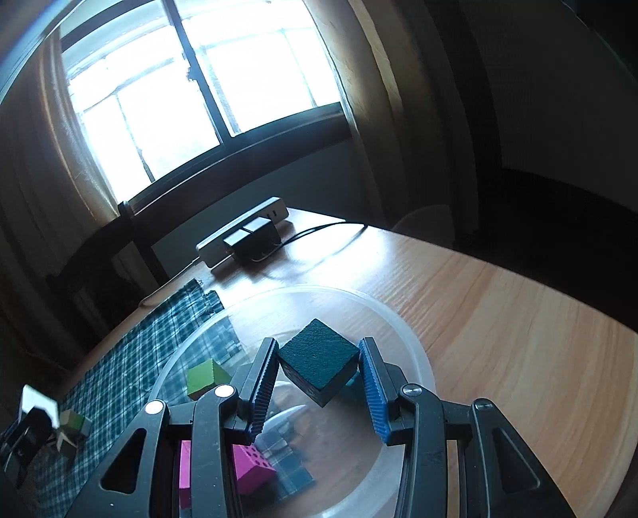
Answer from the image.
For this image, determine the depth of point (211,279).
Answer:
15.2 in
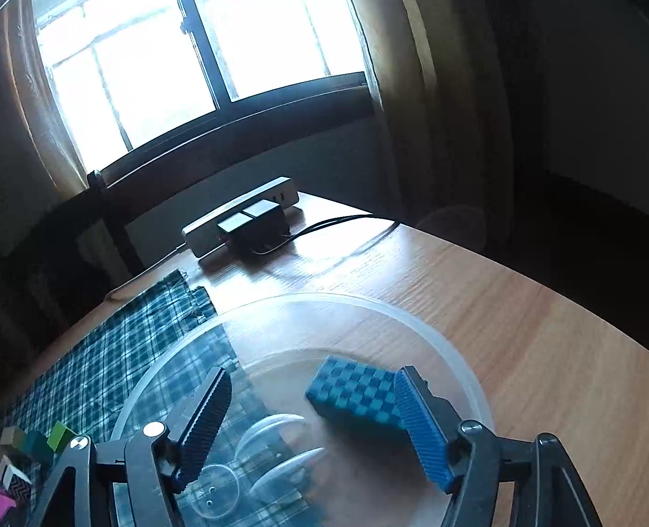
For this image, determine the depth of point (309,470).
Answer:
5.0 in
